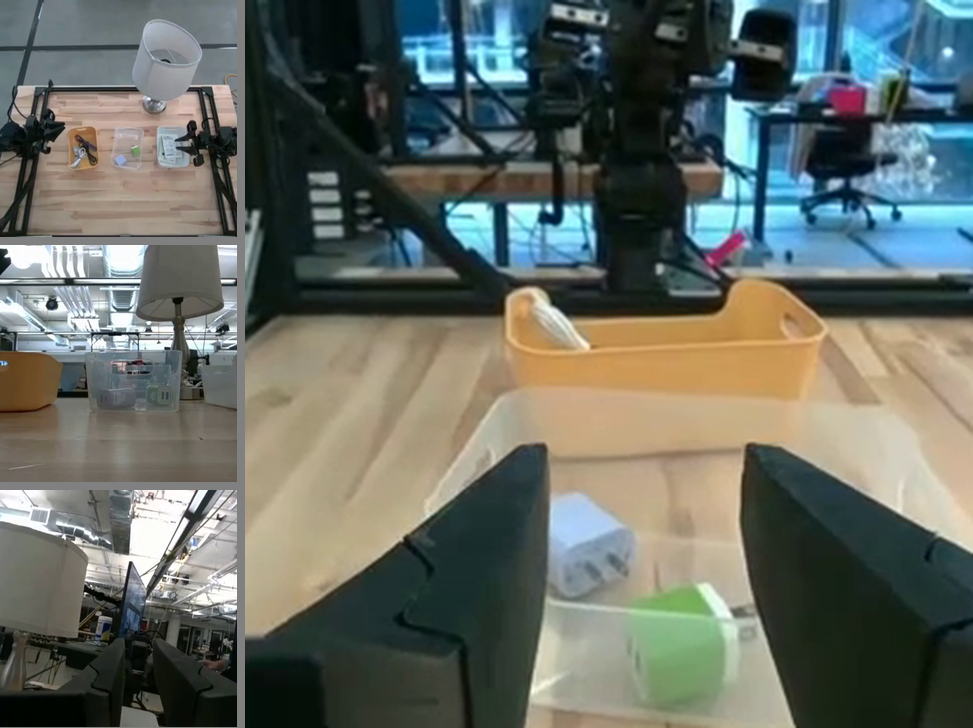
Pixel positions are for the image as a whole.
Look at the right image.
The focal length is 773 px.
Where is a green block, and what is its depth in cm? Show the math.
Position in the image: (678, 639)
Edges: (671, 588), (694, 700)
Span in pixels = √((694 - 671)² + (700 - 588)²) = 114 px
Physical span ≈ 4.3 cm
Distance from the camera = focal length · physical span / span in pixels = 773 · 4.3 / 114 = 29.2 cm
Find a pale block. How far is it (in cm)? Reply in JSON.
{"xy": [591, 551], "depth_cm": 35.9}
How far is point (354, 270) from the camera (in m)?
0.828
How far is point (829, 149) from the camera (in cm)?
386.7
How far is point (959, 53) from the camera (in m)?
3.964
